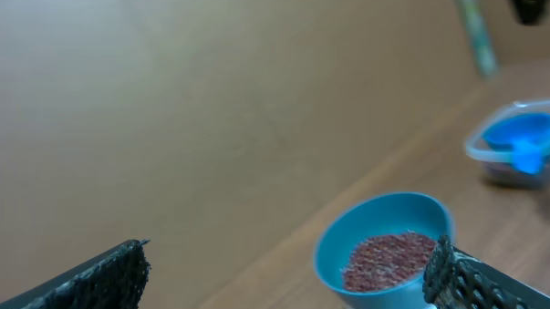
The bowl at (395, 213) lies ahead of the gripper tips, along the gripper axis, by 0.26 metres.
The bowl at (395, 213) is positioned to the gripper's right.
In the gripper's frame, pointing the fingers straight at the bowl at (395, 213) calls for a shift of 0.14 metres right and 0.19 metres down.
